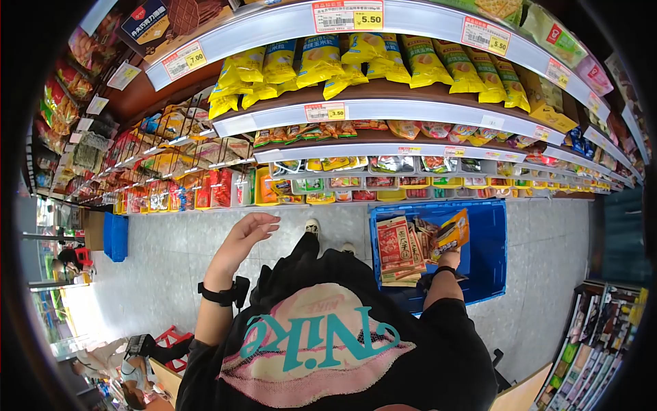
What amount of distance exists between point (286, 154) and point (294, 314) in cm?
41.3

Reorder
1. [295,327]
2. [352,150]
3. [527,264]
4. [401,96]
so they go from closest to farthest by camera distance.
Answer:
1. [295,327]
2. [401,96]
3. [352,150]
4. [527,264]

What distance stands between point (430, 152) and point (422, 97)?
0.771ft

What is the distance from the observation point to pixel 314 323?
10.53 inches

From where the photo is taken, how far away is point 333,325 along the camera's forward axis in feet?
0.866

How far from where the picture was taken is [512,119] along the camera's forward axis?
30.9 cm

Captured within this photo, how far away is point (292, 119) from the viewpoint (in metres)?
0.353

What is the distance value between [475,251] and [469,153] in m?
0.585

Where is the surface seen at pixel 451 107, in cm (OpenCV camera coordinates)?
(21.6, -20.0, 32.2)

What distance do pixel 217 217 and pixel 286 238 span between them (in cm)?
62.5

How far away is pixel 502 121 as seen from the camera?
1.033 feet

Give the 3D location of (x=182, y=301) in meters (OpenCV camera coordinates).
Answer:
(-1.522, 0.867, 1.493)

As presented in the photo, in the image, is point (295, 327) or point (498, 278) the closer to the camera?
point (295, 327)

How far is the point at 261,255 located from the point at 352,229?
68.6 centimetres

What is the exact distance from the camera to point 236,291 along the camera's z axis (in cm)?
38.4

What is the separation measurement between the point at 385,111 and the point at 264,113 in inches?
8.71

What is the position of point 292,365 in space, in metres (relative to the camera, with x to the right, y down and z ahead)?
(-0.055, 0.185, 0.199)

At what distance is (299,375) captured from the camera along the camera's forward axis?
18.8 centimetres

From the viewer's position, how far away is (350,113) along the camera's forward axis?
34.5cm

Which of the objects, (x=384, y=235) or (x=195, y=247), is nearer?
(x=384, y=235)

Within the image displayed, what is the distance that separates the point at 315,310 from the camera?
29.6 centimetres

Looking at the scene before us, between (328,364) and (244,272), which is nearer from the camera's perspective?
(328,364)

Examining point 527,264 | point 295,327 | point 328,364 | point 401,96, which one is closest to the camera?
point 328,364
